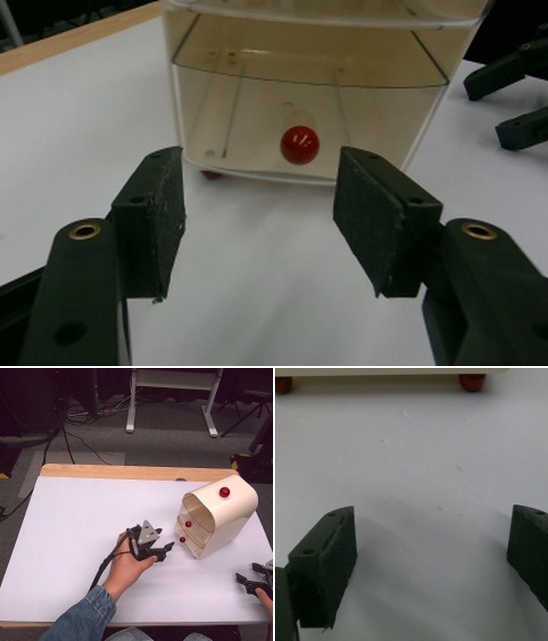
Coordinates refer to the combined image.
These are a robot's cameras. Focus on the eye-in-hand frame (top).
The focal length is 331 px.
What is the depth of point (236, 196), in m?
0.204
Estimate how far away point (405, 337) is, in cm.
14.4
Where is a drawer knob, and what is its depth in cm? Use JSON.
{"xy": [300, 145], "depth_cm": 14.8}
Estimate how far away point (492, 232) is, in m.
0.070
